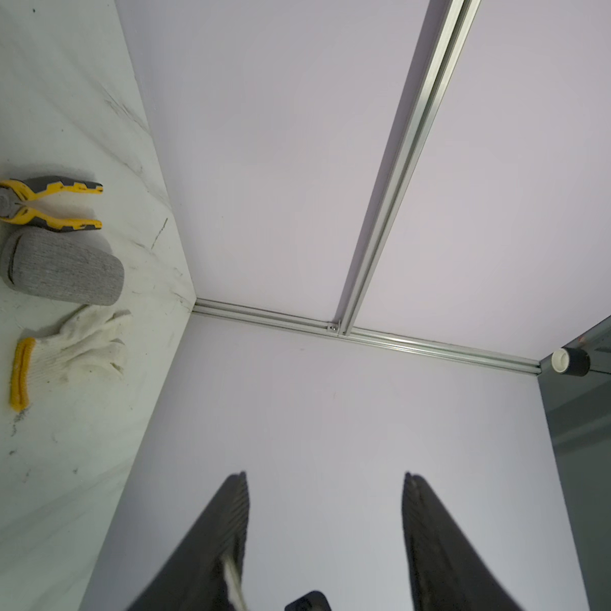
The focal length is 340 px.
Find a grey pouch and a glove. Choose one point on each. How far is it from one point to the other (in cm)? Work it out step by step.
Grey pouch: at (48, 266), depth: about 31.5 cm
Glove: at (85, 346), depth: about 42.5 cm
Offset across the image: about 9.4 cm
Depth offset = 42.5 - 31.5 = 11.0 cm
Distance = sqrt(offset across the image^2 + depth offset^2) = sqrt(9.4^2 + 11.0^2) = 14.5 cm
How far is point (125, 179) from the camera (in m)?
0.47
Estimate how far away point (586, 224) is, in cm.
57.6
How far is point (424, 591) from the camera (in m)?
0.08
